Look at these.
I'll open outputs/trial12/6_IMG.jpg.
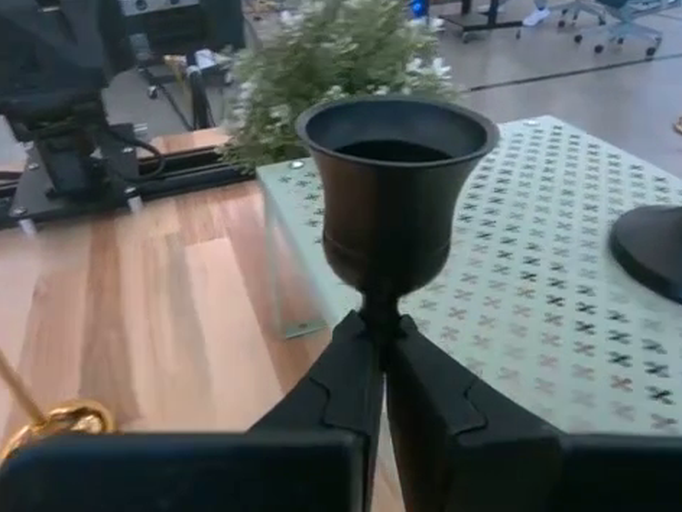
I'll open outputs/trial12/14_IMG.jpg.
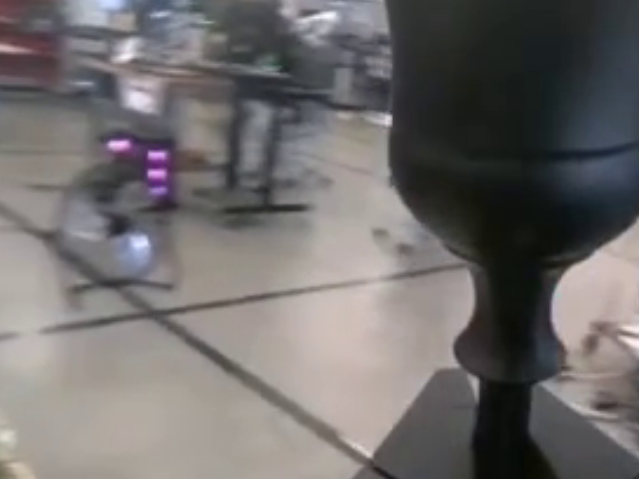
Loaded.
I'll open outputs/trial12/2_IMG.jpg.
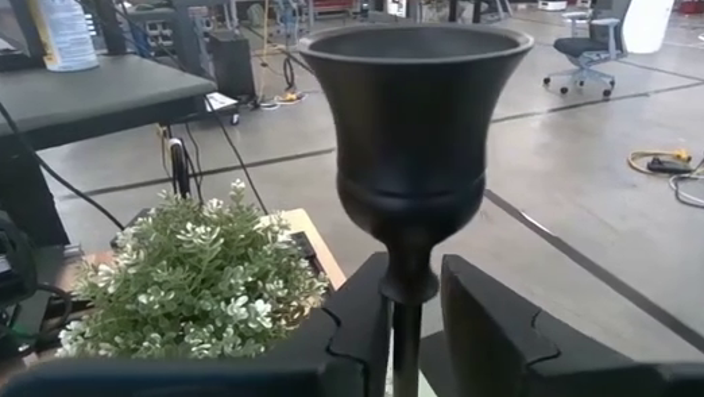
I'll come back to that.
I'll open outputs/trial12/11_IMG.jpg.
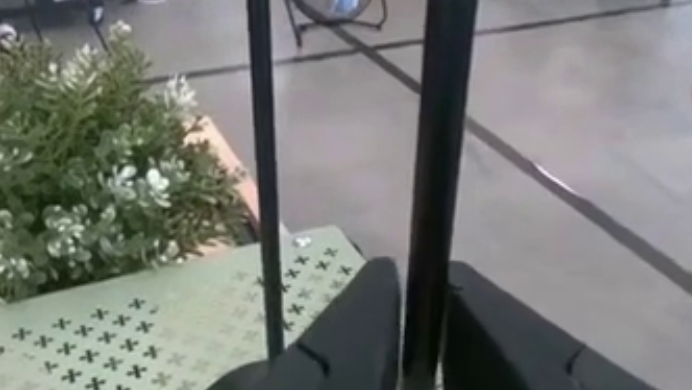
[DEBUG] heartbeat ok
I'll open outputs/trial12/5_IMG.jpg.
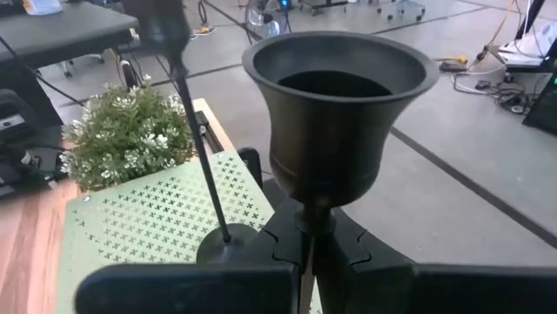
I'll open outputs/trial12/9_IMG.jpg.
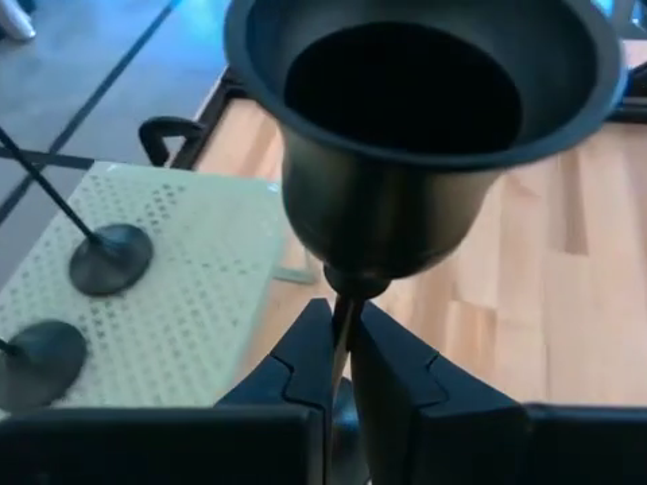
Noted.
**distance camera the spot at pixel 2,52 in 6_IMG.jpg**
Looks like 22.1 cm.

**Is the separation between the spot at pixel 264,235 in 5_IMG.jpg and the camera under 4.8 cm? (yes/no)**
no

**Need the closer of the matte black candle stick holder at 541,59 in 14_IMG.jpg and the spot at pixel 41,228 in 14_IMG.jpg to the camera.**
The closer one is the matte black candle stick holder at 541,59 in 14_IMG.jpg.

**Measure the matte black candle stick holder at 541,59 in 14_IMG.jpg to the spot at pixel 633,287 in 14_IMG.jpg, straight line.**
About 441.8 cm, straight-line.

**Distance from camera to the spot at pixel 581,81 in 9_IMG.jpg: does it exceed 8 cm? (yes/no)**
no

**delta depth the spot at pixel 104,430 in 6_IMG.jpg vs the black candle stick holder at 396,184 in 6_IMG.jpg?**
by 20.5 cm

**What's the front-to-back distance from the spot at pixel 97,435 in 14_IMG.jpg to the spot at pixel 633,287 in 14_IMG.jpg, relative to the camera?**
Estimated 169.3 cm.

